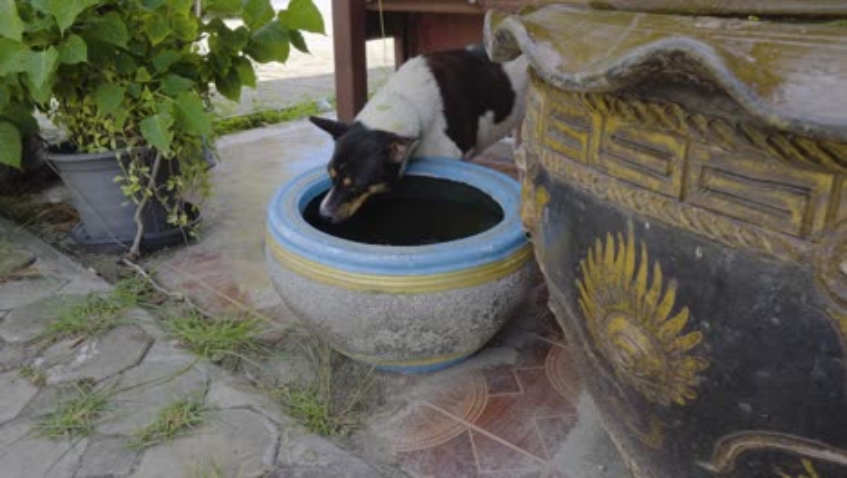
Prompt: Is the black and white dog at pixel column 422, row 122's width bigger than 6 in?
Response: yes

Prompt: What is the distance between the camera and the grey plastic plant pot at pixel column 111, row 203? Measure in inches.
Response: 71.5 in

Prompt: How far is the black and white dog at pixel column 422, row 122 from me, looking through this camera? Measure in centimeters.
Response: 181.1 cm

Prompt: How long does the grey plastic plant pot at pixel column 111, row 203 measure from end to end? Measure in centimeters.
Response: 31.7 cm

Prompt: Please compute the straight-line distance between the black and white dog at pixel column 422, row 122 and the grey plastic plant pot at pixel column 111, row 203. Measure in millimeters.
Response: 659 mm

